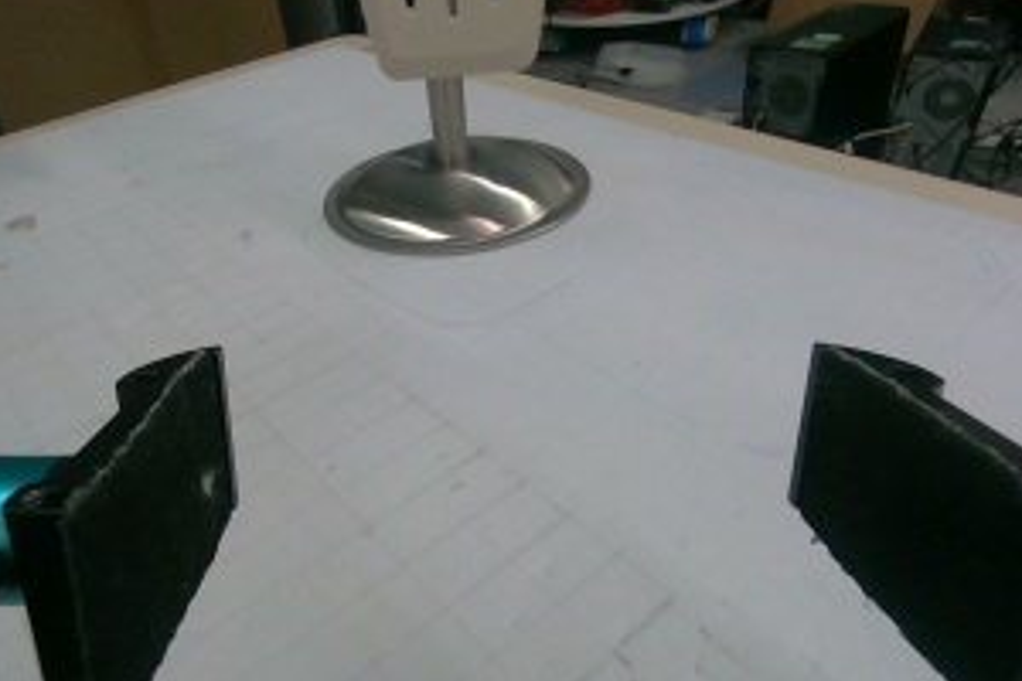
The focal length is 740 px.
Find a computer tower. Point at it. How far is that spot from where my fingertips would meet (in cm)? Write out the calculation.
Where the fingertips would meet: pixel (494, 403), depth: about 11.2 cm
Computer tower: pixel (958, 52), depth: about 134.2 cm
Forward = object depth - fingertip depth = 134.2 - 11.2 = 123.0 cm
Right of the fingertips: about 94.7 cm
Down from the fingertips: about -56.8 cm
Total distance = sqrt(forward^2 + right^2 + down^2) = sqrt(123.0^2 + 94.7^2 + (-56.8)^2) = 165.3 cm
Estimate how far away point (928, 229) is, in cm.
32.8
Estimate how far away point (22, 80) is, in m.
1.781
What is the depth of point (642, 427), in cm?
24.8
